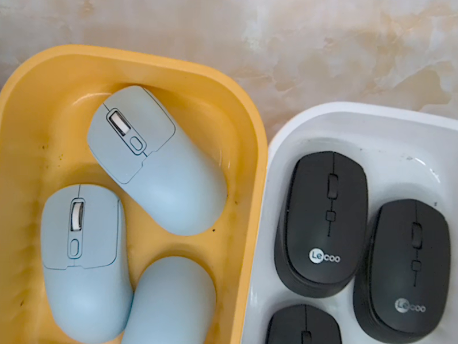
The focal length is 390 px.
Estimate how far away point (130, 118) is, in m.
0.26
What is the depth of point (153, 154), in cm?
24.8
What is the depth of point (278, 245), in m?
0.28
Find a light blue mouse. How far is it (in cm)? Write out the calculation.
Pixel: (84, 257)
Opposite edges: (43, 269), (126, 259)
Span in pixels = sqrt((126 - 43)**2 + (269 - 259)**2) = 84 px
Actual span ~ 5.5 cm
Distance = focal length * actual span / span in pixels = 390 * 5.5 / 84 = 25.5 cm
